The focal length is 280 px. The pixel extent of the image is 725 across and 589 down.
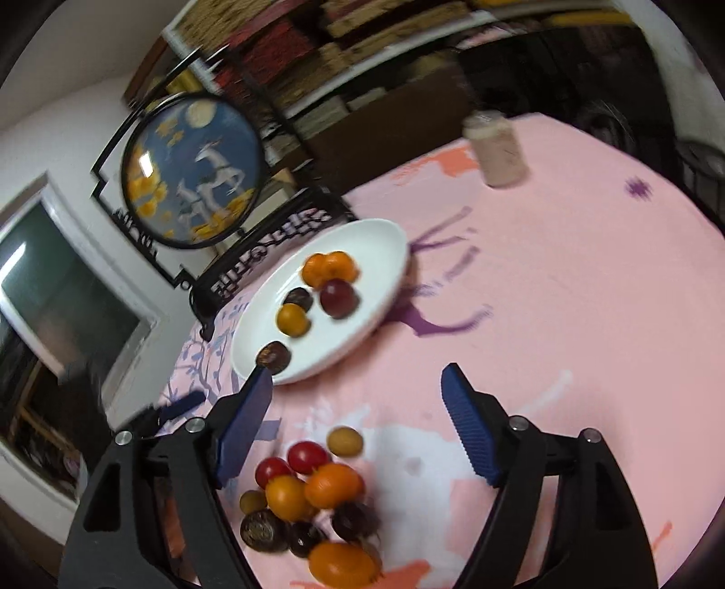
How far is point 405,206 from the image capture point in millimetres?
406

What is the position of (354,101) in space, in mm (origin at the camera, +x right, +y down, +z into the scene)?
(-19, -801, 950)

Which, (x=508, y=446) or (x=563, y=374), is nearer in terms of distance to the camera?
(x=508, y=446)

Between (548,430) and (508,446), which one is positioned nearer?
(508,446)

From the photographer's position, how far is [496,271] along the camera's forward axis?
0.22 metres

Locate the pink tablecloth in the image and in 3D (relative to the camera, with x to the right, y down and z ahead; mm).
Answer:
(567, 281), at (161, -11, 172)

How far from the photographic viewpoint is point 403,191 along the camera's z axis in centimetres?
45.4

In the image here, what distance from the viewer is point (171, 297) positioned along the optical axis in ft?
3.99

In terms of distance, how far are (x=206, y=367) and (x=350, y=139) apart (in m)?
1.00

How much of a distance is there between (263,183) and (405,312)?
0.37m

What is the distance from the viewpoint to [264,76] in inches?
31.41

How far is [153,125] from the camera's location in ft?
1.09

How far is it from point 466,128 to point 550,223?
0.544 ft

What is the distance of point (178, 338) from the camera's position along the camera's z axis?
3.957ft

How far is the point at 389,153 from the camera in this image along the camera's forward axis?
1.03 meters

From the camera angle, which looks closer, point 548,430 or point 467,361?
point 548,430

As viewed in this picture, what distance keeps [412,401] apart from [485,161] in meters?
0.29

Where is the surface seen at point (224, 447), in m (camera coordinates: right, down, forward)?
(-0.040, 0.045, 0.067)
